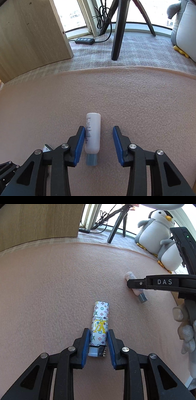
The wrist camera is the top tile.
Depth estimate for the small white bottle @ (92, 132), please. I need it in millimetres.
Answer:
112 millimetres
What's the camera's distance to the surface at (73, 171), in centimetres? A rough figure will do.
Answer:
11 centimetres
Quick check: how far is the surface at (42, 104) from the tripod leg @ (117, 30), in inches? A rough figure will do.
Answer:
9 inches
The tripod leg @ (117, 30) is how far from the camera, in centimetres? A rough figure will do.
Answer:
15 centimetres
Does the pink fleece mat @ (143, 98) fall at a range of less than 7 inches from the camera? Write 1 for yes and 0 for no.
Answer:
1
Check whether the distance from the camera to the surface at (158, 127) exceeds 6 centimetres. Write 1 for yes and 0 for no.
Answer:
1
